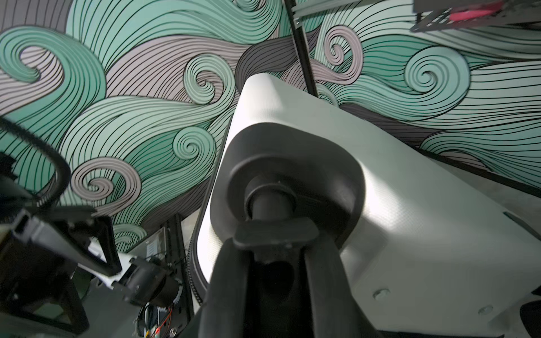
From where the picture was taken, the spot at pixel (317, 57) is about 70.9 centimetres away.
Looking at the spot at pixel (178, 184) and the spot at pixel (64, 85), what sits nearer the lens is the spot at pixel (64, 85).
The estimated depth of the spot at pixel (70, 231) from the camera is 20.1 centimetres.
